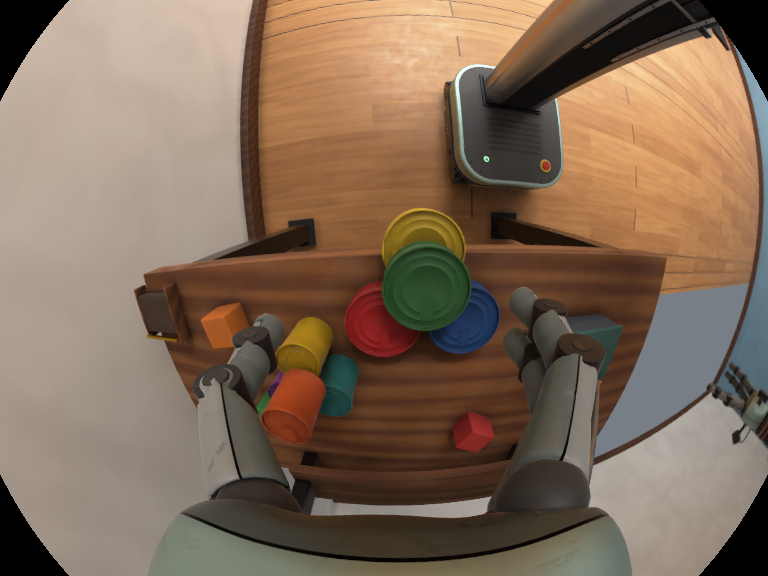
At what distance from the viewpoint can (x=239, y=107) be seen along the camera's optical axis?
804mm

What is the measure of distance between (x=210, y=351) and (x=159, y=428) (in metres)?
0.414

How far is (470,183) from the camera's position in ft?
3.008

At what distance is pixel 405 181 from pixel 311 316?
0.846 m

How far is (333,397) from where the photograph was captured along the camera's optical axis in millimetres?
302

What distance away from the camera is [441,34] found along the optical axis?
74.4cm

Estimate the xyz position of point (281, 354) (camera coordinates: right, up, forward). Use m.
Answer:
(-0.122, -0.079, 0.284)

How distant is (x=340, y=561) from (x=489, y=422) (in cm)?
45.2

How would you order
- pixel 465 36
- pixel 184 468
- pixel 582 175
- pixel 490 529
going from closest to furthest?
pixel 490 529, pixel 184 468, pixel 465 36, pixel 582 175

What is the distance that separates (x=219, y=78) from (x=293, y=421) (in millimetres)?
1171

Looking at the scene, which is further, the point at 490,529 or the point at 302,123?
the point at 302,123

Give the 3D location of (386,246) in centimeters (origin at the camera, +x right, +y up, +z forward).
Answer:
(0.3, 4.5, 27.6)

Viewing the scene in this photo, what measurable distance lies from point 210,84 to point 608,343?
4.345 feet

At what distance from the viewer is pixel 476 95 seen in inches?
25.89

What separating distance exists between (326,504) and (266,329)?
2.422 metres

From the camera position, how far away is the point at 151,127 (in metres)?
0.400

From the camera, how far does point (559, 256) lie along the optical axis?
0.293 m

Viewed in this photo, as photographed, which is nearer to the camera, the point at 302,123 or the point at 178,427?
the point at 178,427

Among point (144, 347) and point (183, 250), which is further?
point (183, 250)

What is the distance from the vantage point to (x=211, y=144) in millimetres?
688

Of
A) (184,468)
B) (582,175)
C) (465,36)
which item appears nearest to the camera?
(184,468)

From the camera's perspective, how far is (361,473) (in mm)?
374

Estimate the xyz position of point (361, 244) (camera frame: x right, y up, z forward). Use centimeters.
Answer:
(-9.8, 19.0, 110.7)
